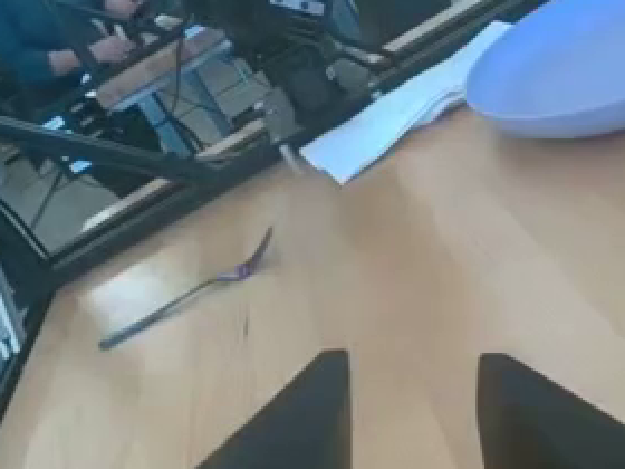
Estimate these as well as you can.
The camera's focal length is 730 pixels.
Between pixel [112, 264] and pixel [561, 137], which is further from where the shot was taken?
Pixel [112, 264]
Report the depth value at pixel [347, 188]. [inches]
Approx. 24.7 inches
How far does the camera sit from pixel [601, 242]? [inches]
Approx. 15.7 inches
does pixel [347, 298] exceed 10 inches in distance from the camera
Reply YES or NO.
YES
